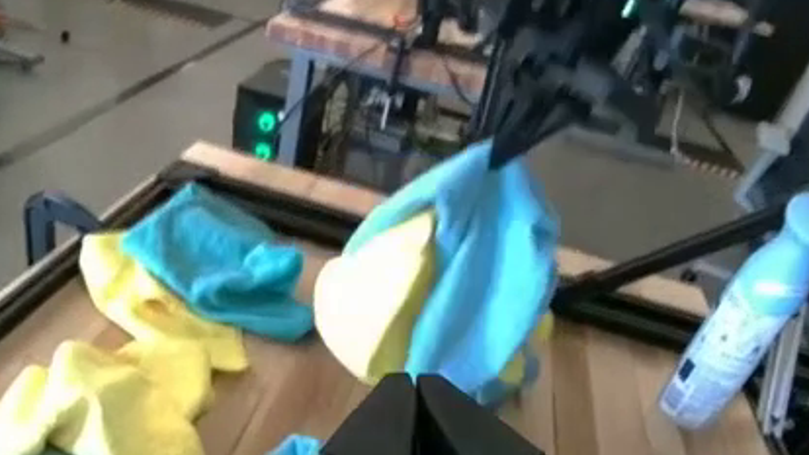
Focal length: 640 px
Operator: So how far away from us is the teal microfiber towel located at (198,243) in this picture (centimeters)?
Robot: 63.9
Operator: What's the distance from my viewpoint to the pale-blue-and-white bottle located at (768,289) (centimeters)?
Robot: 54.6
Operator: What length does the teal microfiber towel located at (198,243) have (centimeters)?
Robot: 19.6
